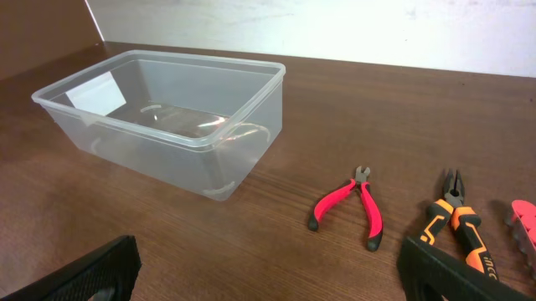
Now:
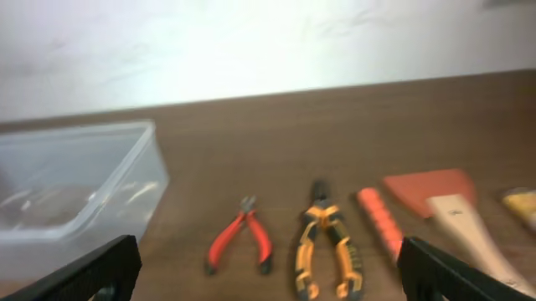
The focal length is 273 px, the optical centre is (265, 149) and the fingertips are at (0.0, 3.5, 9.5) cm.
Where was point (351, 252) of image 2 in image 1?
[486, 266]
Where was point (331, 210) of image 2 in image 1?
[464, 210]
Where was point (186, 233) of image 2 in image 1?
[291, 183]
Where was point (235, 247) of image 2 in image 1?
[340, 211]
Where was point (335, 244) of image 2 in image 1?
[467, 250]
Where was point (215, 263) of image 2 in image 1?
[319, 221]
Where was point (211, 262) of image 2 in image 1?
[316, 217]
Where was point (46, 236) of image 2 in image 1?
[184, 143]
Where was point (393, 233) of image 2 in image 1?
out of view
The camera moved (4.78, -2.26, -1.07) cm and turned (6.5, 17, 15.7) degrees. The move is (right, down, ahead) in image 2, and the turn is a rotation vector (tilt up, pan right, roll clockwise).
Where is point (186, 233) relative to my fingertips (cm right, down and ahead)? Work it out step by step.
In image 1: (291, 183)
Lens distortion: small
Corrected for the turn = (291, 183) rotated by (-6.5, -17, -15.7) degrees = (223, 218)
Shift in x = 223 − 186 = 37 px
Pixels from centre = 223 − 265 = -42 px
Depth = (focal length × move right − pixels from centre × move ahead) ÷ shift = (273 × 4.78 − (-42) × (-1.07)) ÷ 37 = (1304.94 − 44.94) ÷ 37 = 1260 ÷ 37 = 34.1 cm
Right of the camera ≈ -10.0 cm
Down from the camera ≈ 10.6 cm
From the fingertips = (right, down, depth) − fingertips = (-10.0, 10.6, 34.1) − (0.0, 3.5, 9.5) = (-10.0, 7.1, 24.6) cm
Between the fingers? no
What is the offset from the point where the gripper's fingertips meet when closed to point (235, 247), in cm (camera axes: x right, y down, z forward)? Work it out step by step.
In image 1: (340, 211)
Lens distortion: small
Corrected for the turn = (340, 211) rotated by (-6.5, -17, -15.7) degrees = (277, 229)
Shift in x = 277 − 235 = 42 px
Pixels from centre = 277 − 265 = 12 px
Depth = (focal length × move right − pixels from centre × move ahead) ÷ shift = (273 × 4.78 − 12 × (-1.07)) ÷ 42 = (1304.94 − (-12.84)) ÷ 42 = 1317.78 ÷ 42 = 31.4 cm
Right of the camera = (x − centre x) × depth ÷ focal length = (235 − 265) × 31.4 ÷ 273 = -3.5 cm
Down from the camera = (y − centre y) × depth ÷ focal length = (247 − 149) × 31.4 ÷ 273 = 11.3 cm
From the fingertips = (right, down, depth) − fingertips = (-3.5, 11.3, 31.4) − (0.0, 3.5, 9.5) = (-3.5, 7.8, 21.9) cm
Between the fingers? no
